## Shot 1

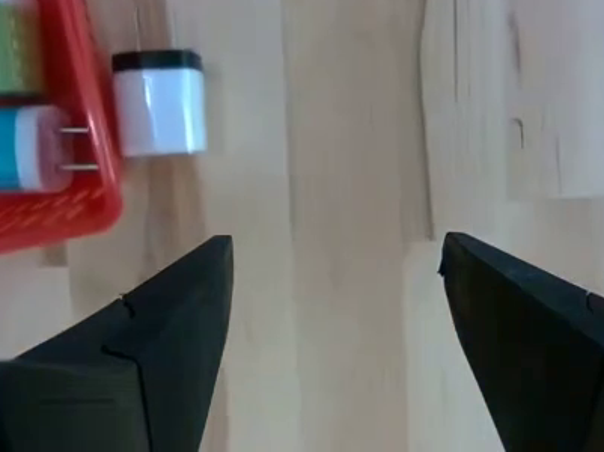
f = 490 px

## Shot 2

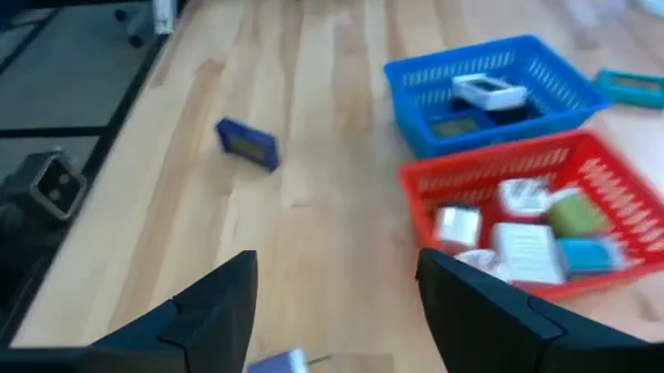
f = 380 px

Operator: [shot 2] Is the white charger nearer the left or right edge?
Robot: Right
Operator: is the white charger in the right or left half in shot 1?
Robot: Left
